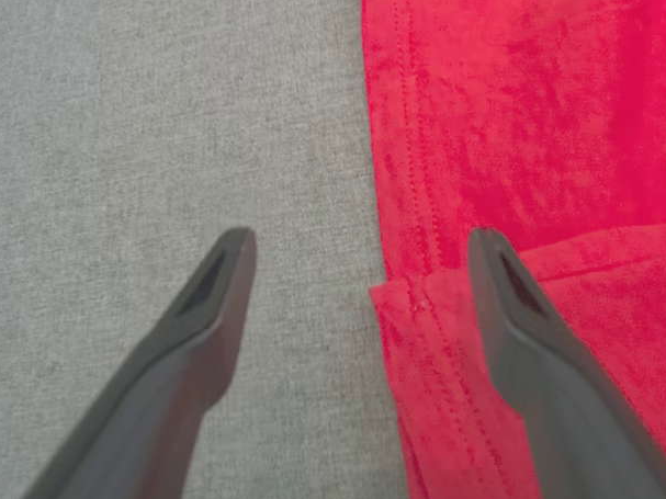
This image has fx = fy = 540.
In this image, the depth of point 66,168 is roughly 199 millimetres.
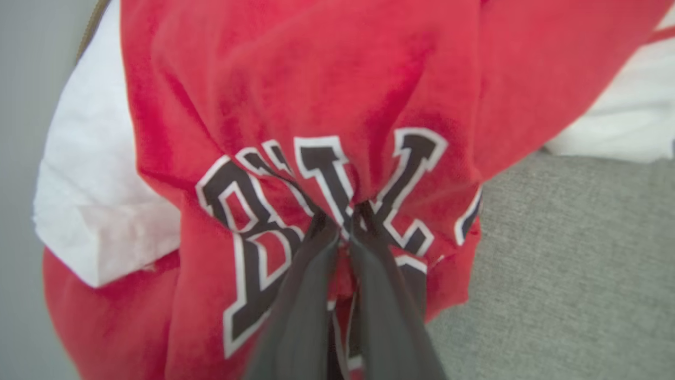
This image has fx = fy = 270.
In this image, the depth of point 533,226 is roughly 92 millimetres.
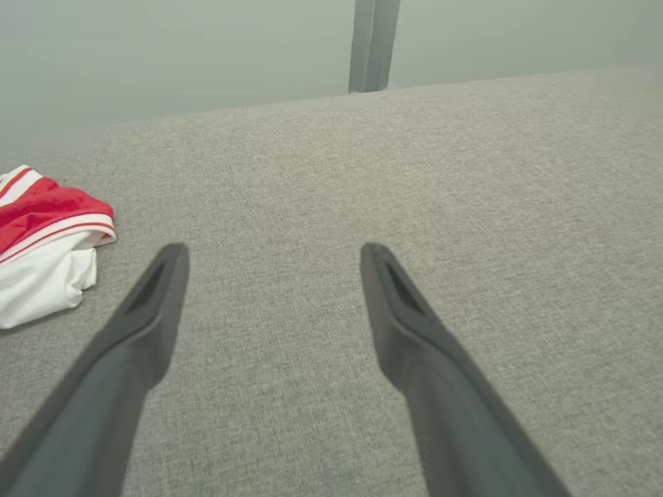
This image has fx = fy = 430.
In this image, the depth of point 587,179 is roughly 310 millimetres.
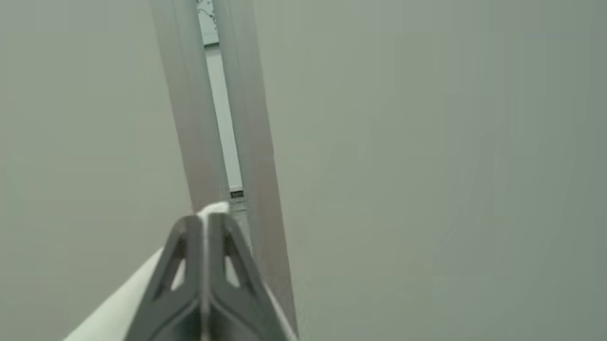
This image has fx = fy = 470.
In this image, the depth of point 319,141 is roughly 437 millimetres.
